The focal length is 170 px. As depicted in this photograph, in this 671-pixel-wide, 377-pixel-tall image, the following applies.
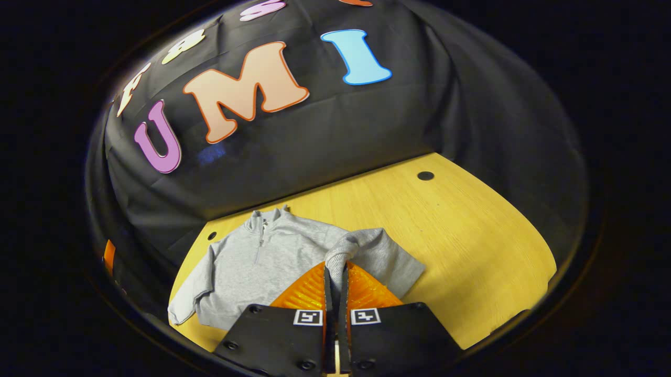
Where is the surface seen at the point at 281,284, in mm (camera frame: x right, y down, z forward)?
(-113, 216, 288)

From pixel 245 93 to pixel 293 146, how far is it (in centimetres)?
27.5

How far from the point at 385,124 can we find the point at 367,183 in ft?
0.765

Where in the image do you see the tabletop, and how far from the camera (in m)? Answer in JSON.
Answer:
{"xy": [425, 176], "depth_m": 0.481}

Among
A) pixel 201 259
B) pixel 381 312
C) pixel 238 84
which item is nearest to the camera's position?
pixel 381 312

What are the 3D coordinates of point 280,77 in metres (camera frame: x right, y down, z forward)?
(-0.171, -0.409, 0.385)

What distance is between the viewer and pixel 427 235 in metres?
0.310

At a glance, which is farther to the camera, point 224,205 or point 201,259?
point 224,205

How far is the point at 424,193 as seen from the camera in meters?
0.420

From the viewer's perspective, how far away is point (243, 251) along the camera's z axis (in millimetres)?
427

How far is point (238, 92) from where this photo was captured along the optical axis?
1.230 ft

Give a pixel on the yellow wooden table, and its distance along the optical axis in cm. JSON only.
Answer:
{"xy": [461, 241], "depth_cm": 26.0}

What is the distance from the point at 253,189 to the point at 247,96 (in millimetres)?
388

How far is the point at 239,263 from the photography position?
381 millimetres

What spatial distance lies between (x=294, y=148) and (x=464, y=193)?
53.7 centimetres

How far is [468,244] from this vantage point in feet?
0.805

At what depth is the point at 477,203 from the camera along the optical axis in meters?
0.314

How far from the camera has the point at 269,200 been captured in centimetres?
63.3

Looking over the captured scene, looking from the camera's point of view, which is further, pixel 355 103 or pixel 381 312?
pixel 355 103

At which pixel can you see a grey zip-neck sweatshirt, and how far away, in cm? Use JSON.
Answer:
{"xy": [262, 262], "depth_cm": 36.3}
